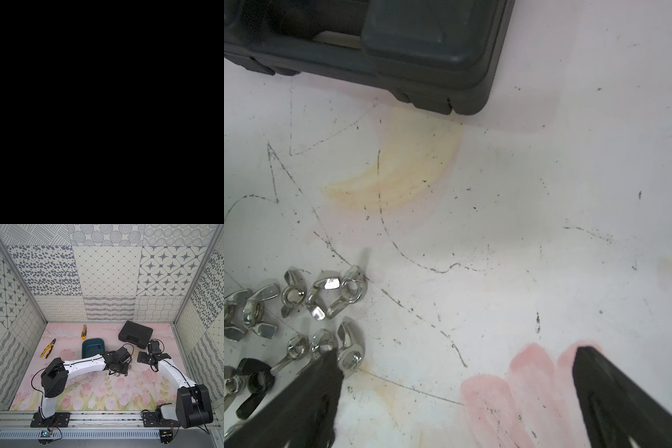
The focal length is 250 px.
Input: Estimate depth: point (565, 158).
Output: Roughly 17.3 cm.
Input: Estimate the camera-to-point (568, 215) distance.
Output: Roughly 17.1 cm.
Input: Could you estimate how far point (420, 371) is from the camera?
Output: Roughly 18.5 cm.
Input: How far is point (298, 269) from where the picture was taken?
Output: Roughly 20.8 cm.
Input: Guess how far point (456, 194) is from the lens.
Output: Roughly 18.7 cm.
